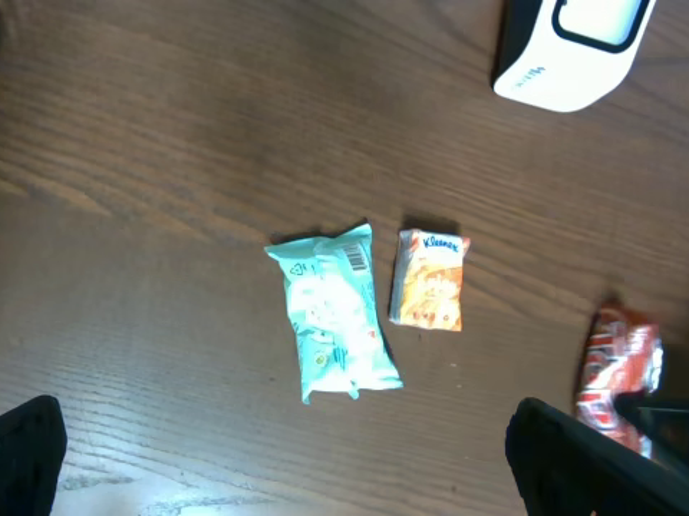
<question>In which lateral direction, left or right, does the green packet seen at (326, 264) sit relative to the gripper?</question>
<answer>The green packet seen at (326, 264)? right.</answer>
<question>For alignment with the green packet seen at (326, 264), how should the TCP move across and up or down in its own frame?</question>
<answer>Move the gripper 3.1 centimeters to the right and 7.8 centimeters down.</answer>
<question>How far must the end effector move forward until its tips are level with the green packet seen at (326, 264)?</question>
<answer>22.8 centimeters from the fingertips.</answer>
